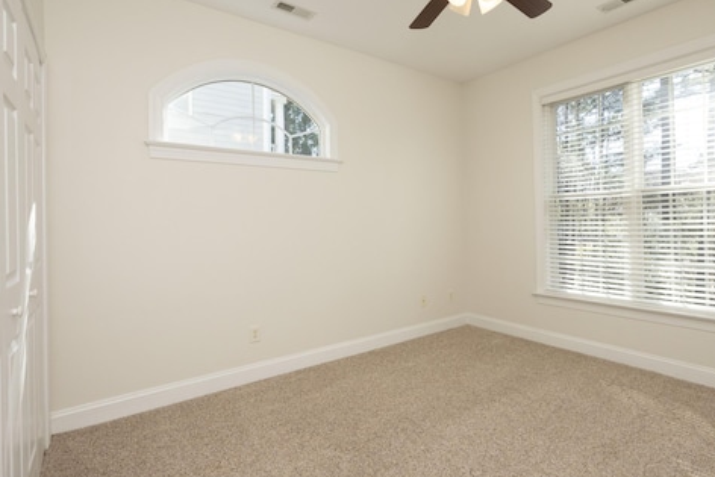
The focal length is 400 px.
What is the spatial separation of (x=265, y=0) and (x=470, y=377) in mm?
3152

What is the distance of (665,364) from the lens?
2.90 meters

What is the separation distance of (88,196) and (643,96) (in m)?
4.04

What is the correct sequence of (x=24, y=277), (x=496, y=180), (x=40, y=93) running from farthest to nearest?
(x=496, y=180), (x=40, y=93), (x=24, y=277)

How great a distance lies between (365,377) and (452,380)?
659mm

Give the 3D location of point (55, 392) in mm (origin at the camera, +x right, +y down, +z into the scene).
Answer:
(-1730, 884, 2601)

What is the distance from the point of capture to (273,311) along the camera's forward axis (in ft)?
11.0

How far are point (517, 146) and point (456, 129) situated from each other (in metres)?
0.84

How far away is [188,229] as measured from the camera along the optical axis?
298 cm

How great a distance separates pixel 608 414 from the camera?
2.39 metres

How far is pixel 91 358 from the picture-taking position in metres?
2.70

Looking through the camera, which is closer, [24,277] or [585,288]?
[24,277]

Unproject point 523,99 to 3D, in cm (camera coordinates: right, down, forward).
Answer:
(167, -140, 381)

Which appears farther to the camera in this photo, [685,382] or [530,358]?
[530,358]

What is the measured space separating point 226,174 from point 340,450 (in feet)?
6.65

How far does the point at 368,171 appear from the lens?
3.85m

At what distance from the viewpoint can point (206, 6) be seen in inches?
118

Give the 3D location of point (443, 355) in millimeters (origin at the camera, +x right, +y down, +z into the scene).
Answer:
(782, 1028, 3599)

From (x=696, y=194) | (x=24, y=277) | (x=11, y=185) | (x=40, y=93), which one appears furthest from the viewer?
(x=696, y=194)

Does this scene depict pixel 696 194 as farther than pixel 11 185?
Yes

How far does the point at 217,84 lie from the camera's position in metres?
3.13

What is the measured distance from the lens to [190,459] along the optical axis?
2.23m

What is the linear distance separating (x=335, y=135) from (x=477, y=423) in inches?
99.9
